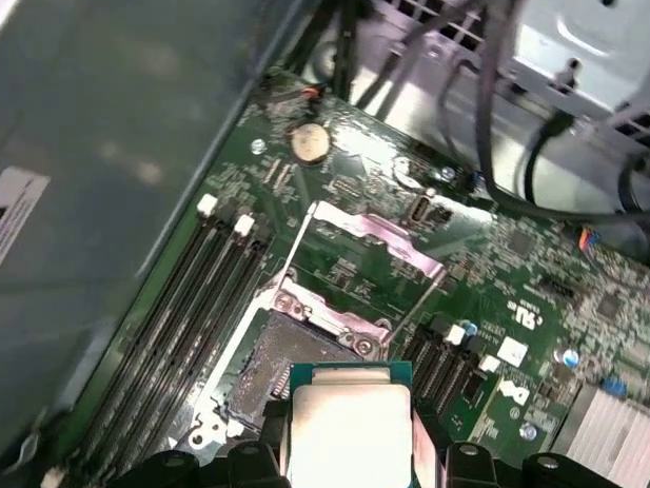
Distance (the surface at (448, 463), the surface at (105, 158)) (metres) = 0.13
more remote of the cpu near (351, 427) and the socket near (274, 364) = socket
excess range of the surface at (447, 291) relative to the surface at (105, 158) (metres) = 0.08
